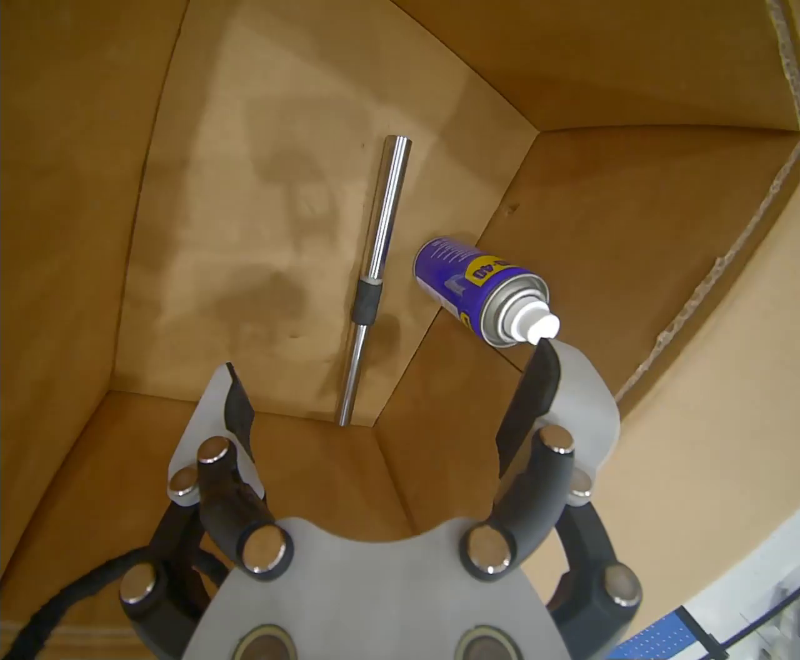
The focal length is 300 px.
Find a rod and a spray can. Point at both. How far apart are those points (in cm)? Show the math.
Rod: pixel (395, 145), depth ≈ 17.7 cm
Spray can: pixel (498, 299), depth ≈ 15.7 cm
Difference across the image ≈ 11.1 cm
Depth difference = 17.7 − 15.7 = 2.0 cm
Distance = √(difference across the image² + depth difference²) = √(11.1² + 2.0²) = 11.3 cm
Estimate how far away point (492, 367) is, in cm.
20.7
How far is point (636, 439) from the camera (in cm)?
13.8
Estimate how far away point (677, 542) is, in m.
0.150
